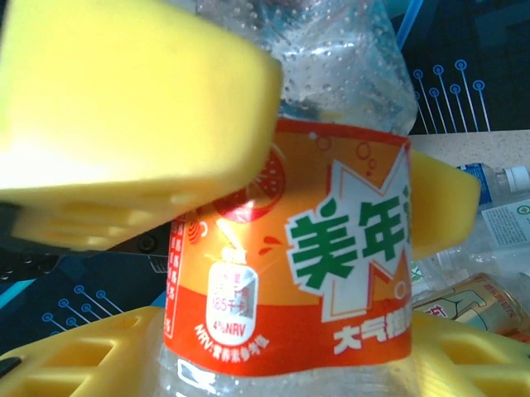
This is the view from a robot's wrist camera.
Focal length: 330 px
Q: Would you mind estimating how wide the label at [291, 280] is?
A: 46 millimeters
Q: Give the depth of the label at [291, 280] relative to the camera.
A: 53 millimeters
